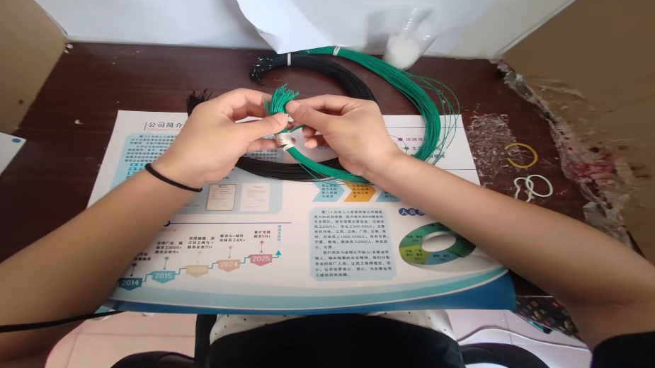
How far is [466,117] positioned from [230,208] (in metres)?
0.328

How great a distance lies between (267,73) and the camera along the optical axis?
0.298 meters

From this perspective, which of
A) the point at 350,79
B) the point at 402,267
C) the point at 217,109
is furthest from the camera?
the point at 350,79

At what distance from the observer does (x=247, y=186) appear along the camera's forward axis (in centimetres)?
24.0

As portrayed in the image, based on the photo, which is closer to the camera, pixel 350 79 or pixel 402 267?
pixel 402 267

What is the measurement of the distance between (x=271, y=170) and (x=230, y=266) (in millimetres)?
131

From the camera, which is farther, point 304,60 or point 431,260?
point 304,60

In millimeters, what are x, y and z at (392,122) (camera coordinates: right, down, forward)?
(82, -103, 295)

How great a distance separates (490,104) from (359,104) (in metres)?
0.222

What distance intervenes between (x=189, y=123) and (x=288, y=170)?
0.347 ft

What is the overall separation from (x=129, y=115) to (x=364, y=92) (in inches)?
11.31

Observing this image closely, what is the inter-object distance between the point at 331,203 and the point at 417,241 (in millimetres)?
101

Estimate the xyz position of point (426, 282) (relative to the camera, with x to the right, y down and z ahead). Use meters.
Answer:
(0.094, 0.124, 0.229)

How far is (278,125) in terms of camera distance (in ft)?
0.668

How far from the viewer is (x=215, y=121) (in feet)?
0.566

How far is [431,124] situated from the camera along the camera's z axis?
0.934 ft

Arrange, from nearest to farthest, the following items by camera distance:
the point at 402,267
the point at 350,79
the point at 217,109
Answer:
the point at 217,109, the point at 402,267, the point at 350,79

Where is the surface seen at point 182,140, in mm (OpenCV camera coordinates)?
(-112, -45, 164)

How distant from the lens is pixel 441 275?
233mm

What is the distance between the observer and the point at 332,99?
0.214 m

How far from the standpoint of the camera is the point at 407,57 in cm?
30.9

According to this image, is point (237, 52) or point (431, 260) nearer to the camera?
point (431, 260)

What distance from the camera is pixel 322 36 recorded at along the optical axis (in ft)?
0.990
